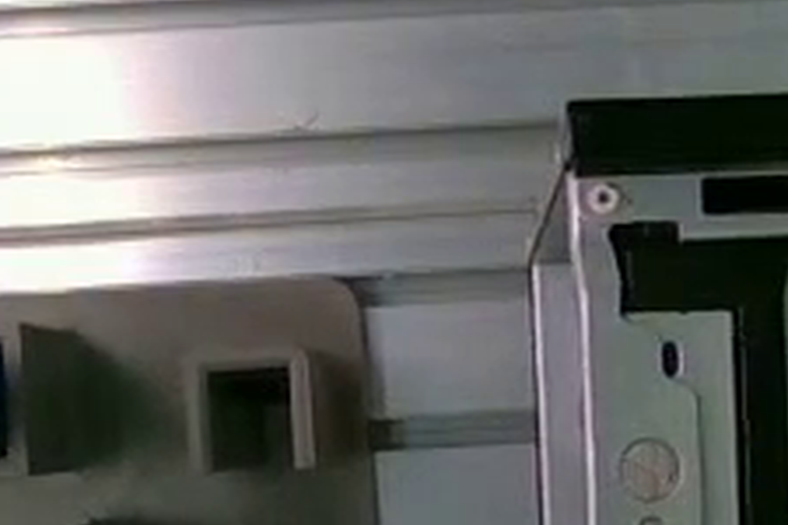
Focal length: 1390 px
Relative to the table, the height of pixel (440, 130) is 0.000 m.
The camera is 0.380 m above the table.
